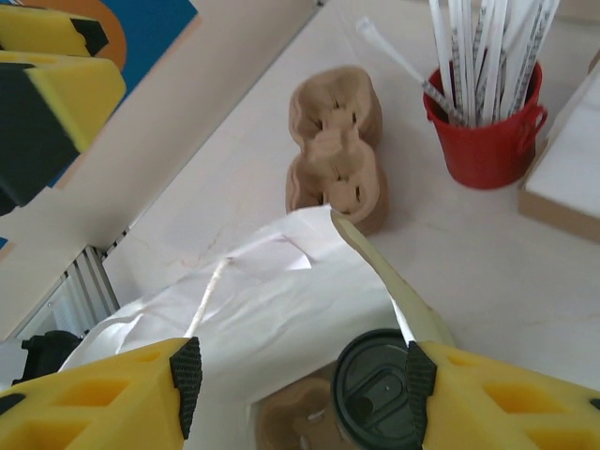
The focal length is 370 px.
What distance separates pixel x=147, y=277 from the camera?
Answer: 629 mm
What distance separates pixel x=322, y=79 from the camera?
Answer: 462 mm
What distance separates pixel x=244, y=62 from the camera?
Answer: 759 mm
What distance separates pixel x=279, y=381 from the camera?
Answer: 368 mm
What distance separates pixel x=240, y=381 from the camera?
Answer: 337 mm
